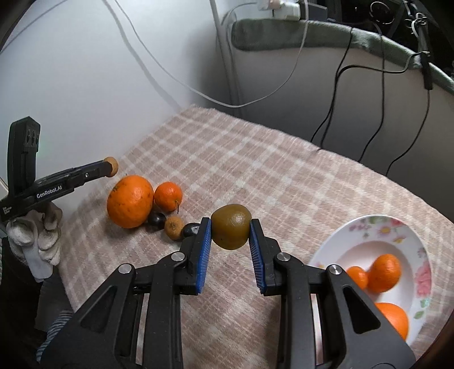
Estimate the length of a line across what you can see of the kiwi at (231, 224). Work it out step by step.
Physical size ~ 3.4 cm
Endpoints: (231, 203), (231, 250)
Size in pixels = 250 - 203 = 47 px
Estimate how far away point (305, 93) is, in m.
0.33
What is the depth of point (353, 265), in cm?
12.8
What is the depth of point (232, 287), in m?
0.15
